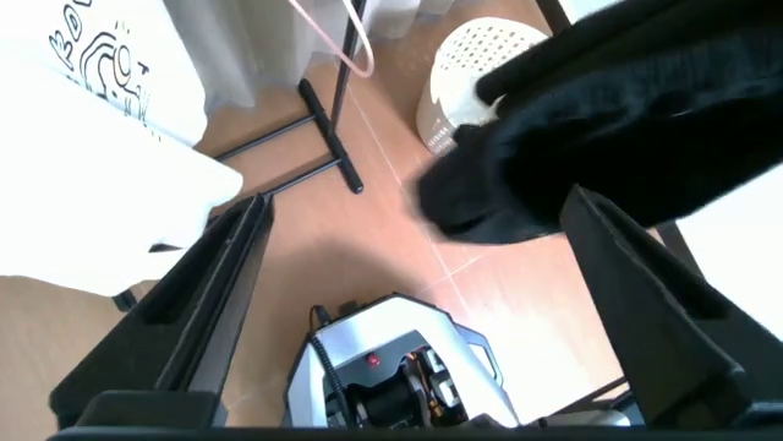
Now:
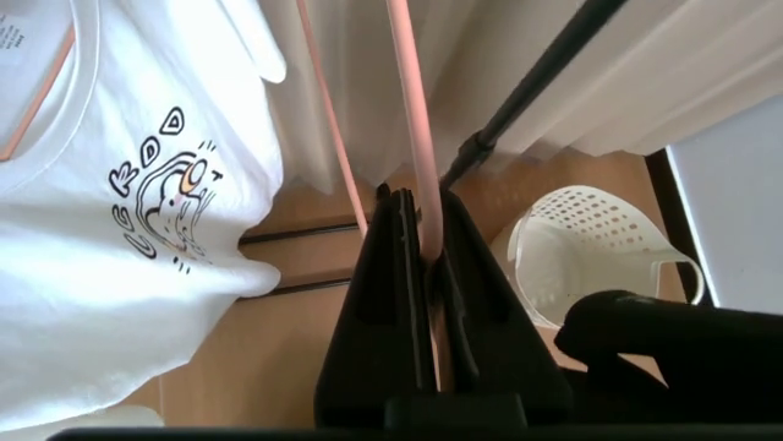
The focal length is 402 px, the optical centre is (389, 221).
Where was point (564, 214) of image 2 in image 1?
[473, 58]
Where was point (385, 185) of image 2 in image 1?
[305, 80]
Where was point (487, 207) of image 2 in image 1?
[404, 74]
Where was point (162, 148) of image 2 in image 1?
[82, 22]
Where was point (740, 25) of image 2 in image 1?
out of view
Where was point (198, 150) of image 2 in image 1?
[115, 30]
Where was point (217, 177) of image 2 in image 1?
[144, 70]
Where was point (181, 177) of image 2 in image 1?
[112, 63]
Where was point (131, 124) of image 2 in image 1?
out of view
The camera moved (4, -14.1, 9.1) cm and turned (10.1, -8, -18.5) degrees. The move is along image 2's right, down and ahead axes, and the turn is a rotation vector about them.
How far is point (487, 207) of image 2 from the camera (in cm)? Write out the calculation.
Match in image 1: (404, 74)
Lens distortion: small
Corrected for the turn = (404, 74) rotated by (-10.1, 8, 18.5) degrees = (492, 168)
Parallax in y = 168 - 207 = -39 px
Pixels from centre = 168 - 221 = -53 px
Depth = (focal length × move down - pixels from centre × move ahead) / parallax = (402 × (-14.1) - (-53) × 9.1) / (-39) = (-5668.2 - (-482.3)) / (-39) = -5185.9 / (-39) = 133.0 cm
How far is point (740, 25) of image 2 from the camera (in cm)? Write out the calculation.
Match in image 1: out of view, so can't triangulate
Depth by eye ≈ 66.7 cm
